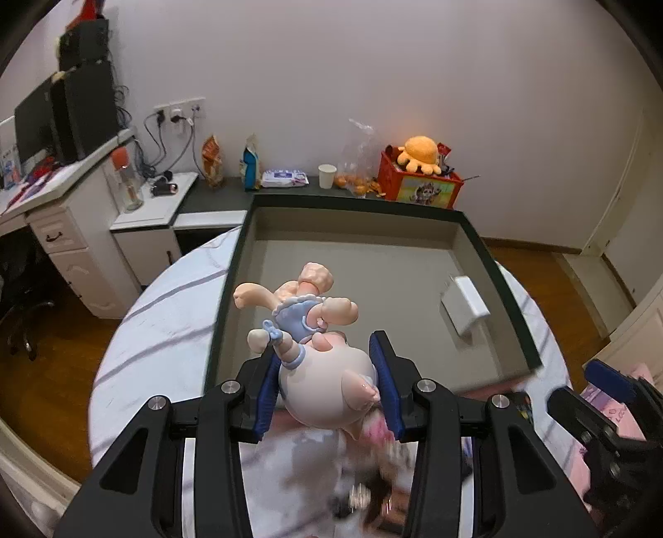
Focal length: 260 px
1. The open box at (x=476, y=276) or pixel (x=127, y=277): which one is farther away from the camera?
Pixel (x=127, y=277) sits farther back.
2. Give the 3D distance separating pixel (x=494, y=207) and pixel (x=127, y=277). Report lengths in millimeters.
That's roughly 2027 millimeters.
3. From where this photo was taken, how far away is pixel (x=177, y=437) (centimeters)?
The camera is 6 centimeters from pixel (x=177, y=437).
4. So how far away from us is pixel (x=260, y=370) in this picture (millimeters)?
About 86 millimeters from the camera.
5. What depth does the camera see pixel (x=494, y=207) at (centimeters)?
Maybe 131 centimeters.
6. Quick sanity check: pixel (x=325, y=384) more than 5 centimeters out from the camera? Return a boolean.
true
